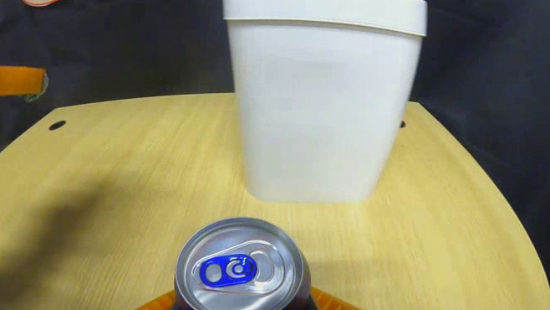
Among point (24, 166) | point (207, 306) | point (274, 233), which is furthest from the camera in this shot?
point (24, 166)

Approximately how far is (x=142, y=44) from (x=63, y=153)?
1.140 ft

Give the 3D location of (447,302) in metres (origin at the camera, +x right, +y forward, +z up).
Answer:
(0.191, 0.195, -0.165)

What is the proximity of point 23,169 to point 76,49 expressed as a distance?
0.40 meters

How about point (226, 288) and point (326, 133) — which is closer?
point (226, 288)

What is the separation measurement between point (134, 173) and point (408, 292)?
1.356 ft

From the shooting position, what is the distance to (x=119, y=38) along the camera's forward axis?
0.52 meters

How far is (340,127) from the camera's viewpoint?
25.4 cm

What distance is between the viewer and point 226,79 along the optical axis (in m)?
0.63

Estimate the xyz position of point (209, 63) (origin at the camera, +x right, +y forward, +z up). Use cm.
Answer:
(-15.1, 60.0, 25.4)

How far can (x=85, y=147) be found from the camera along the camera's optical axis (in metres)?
0.45

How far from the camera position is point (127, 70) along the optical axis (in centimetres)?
59.8

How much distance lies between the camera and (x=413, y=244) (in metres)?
0.27

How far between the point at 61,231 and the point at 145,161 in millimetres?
191

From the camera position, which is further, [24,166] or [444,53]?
[444,53]

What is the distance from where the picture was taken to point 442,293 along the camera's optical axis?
0.21 meters

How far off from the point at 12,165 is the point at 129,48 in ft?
1.42

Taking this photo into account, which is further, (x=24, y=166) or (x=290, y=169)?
(x=24, y=166)

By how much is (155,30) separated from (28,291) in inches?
24.59

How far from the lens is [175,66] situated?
60.2 centimetres

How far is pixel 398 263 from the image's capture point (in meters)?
0.25

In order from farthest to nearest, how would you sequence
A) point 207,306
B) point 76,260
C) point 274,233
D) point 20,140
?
point 20,140
point 76,260
point 274,233
point 207,306

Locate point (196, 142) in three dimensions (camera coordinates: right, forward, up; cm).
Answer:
(-13.6, 45.4, 2.5)
